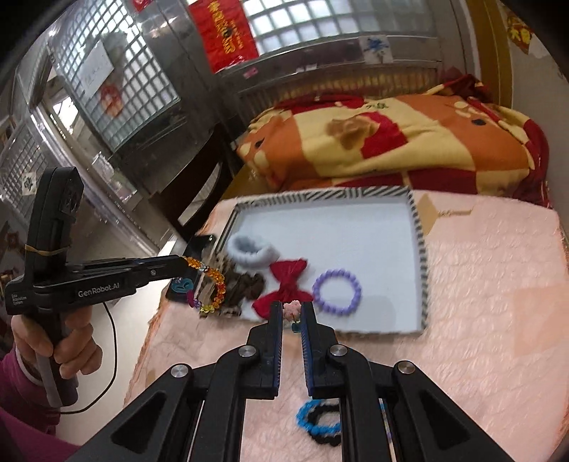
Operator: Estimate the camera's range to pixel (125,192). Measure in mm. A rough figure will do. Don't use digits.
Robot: One thousand seven hundred forty-eight millimetres
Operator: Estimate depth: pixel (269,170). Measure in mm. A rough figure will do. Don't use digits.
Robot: Four hundred five millimetres
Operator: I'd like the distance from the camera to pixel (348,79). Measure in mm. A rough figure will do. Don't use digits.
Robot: Four hundred forty-six millimetres
